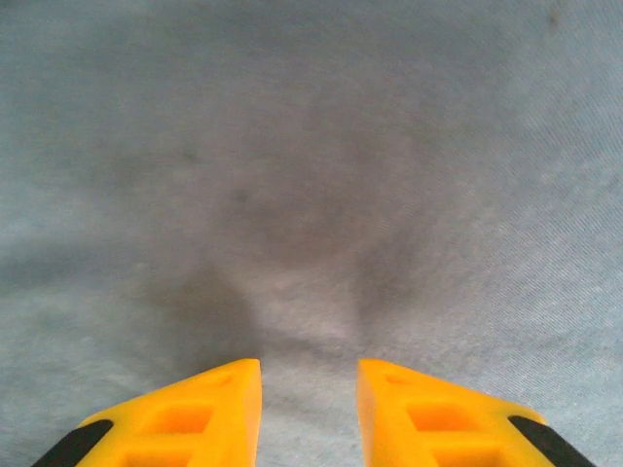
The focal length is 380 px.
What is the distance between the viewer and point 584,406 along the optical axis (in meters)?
0.12

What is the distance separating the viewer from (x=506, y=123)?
0.263ft

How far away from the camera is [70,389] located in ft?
0.34

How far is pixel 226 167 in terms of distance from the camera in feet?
0.26

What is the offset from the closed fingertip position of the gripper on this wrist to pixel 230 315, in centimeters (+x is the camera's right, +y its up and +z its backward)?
(-2.0, 1.5, -0.3)

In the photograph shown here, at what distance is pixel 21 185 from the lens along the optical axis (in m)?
0.08

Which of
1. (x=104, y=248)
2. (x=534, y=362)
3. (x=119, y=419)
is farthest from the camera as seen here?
(x=534, y=362)

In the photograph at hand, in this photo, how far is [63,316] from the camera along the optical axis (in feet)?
0.30

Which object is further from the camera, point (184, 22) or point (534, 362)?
point (534, 362)

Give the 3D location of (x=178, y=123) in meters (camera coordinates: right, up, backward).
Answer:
(-0.025, 0.022, -0.075)

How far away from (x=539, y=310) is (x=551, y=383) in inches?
1.22

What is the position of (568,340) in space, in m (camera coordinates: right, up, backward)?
(0.076, -0.031, -0.110)

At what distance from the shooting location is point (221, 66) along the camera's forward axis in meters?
0.07

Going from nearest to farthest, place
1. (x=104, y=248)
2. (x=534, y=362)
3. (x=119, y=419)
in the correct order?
(x=119, y=419), (x=104, y=248), (x=534, y=362)

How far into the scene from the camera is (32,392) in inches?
4.01

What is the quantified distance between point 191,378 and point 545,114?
3.65 inches

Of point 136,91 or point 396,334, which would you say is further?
point 396,334

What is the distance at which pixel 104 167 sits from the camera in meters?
0.08

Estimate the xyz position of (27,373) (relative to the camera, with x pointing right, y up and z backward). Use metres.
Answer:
(-0.073, -0.036, -0.099)

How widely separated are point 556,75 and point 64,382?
138 mm

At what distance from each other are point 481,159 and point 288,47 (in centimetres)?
4.7

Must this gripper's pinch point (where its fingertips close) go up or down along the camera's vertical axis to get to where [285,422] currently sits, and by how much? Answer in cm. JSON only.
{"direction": "down", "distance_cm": 2.2}

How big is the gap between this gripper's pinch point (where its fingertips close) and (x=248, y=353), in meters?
0.02

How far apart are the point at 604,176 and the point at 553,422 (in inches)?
3.39

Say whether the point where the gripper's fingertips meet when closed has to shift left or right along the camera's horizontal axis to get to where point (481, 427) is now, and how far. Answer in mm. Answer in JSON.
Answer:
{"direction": "right", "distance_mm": 27}

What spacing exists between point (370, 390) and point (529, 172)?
6.0 cm

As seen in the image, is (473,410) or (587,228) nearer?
(473,410)
